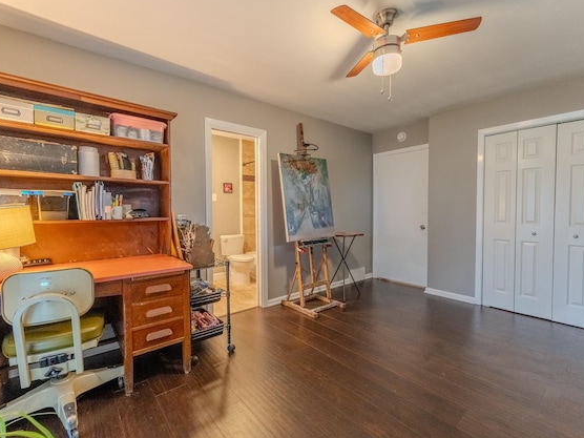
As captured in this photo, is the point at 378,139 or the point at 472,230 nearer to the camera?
the point at 472,230

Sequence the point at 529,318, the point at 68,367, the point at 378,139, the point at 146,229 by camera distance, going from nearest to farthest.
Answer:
1. the point at 68,367
2. the point at 146,229
3. the point at 529,318
4. the point at 378,139

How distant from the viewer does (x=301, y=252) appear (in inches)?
136

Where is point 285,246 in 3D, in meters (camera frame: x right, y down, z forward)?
(-0.09, 0.35, 3.65)

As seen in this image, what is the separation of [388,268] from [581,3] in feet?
11.9

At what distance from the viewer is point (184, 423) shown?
63.6 inches

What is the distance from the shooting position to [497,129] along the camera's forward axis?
3.34 metres

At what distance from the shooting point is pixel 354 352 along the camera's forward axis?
240 cm

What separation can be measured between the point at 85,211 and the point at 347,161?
136 inches

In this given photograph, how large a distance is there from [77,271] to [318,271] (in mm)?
2730

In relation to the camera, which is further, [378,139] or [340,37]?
[378,139]

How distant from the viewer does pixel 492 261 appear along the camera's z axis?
11.4 feet

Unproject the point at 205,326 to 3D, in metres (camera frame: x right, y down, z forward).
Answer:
(-0.75, 0.92, 2.40)

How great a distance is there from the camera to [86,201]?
2074 millimetres

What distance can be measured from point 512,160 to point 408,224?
5.05 feet

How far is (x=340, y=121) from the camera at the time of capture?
13.4 feet

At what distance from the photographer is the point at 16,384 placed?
190 cm

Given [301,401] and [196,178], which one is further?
[196,178]

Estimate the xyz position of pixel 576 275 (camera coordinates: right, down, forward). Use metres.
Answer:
(2.92, 0.58, 2.95)

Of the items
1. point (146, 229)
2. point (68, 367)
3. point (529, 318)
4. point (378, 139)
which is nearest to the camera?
point (68, 367)

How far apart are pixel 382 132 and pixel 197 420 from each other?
447cm

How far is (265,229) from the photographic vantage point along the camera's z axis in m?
3.41

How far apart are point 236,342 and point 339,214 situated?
2.49m
